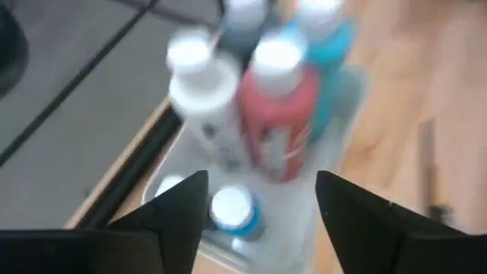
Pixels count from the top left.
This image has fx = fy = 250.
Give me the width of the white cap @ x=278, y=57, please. Maybe 28 millimetres.
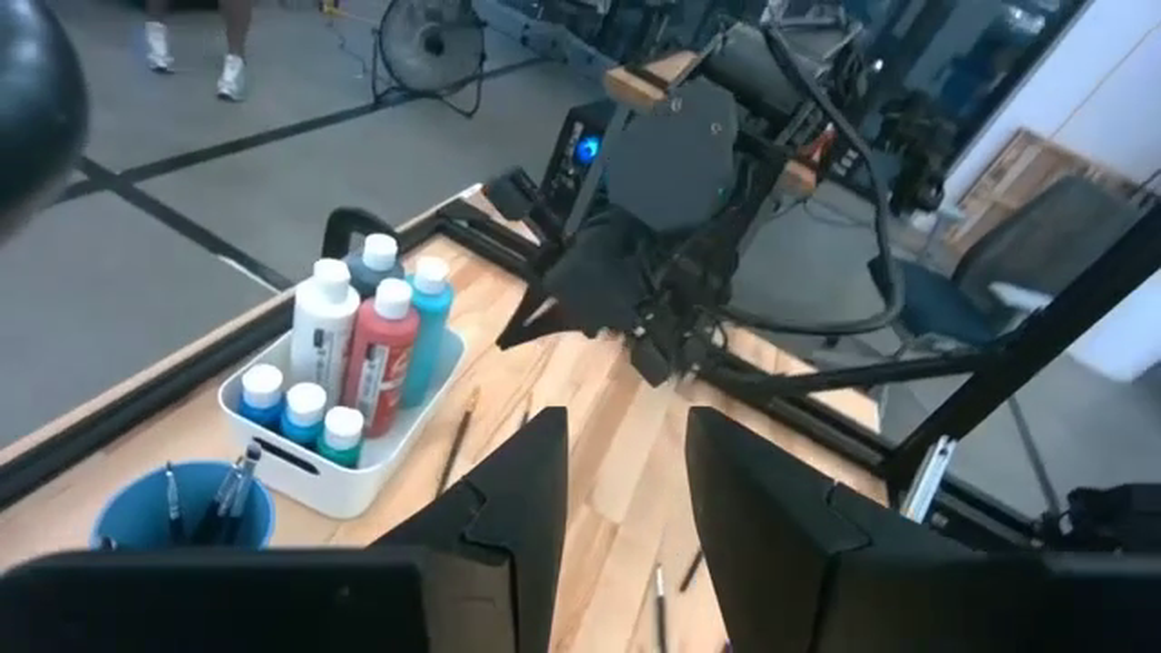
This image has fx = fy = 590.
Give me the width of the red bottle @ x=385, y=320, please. Maybe 47 millimetres.
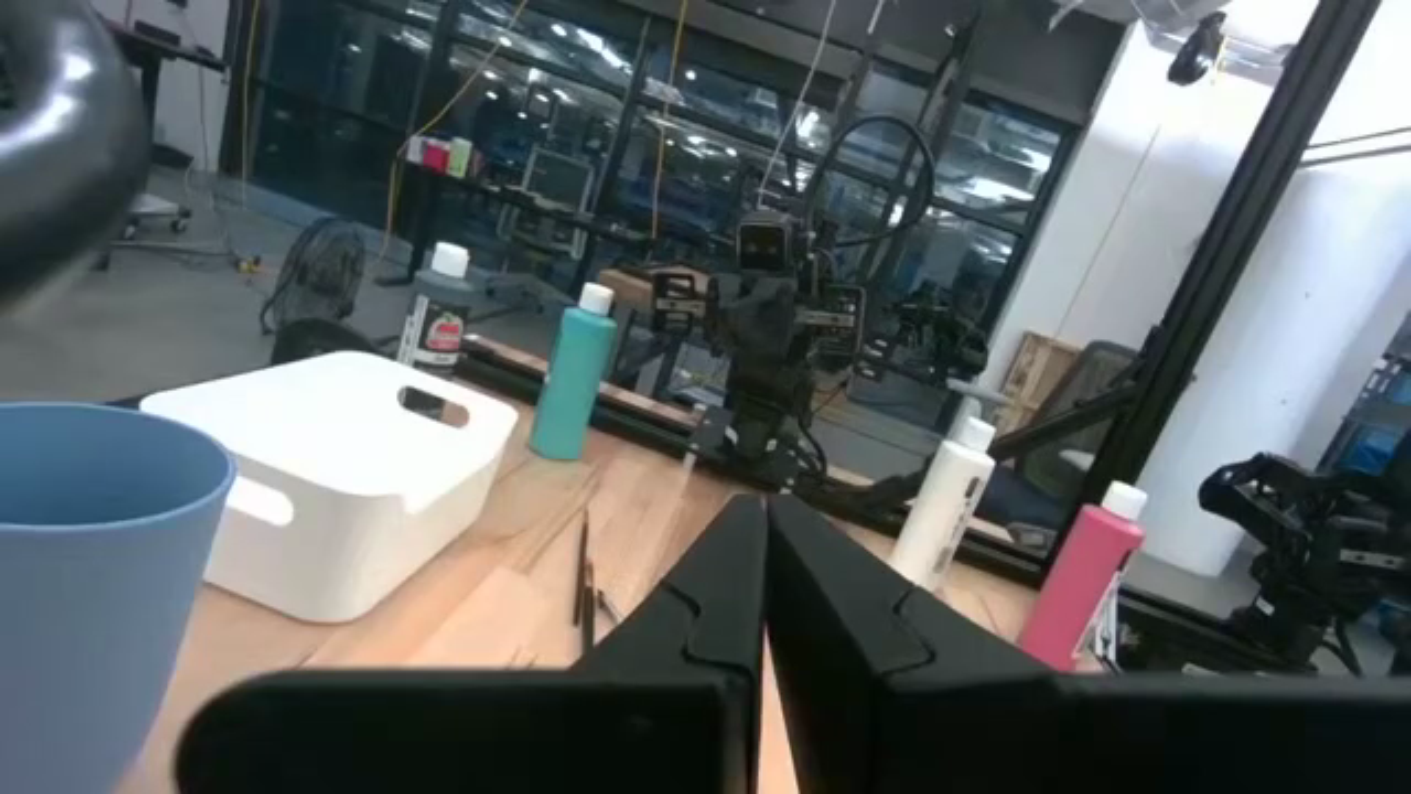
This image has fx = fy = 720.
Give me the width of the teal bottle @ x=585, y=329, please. Maybe 48 millimetres.
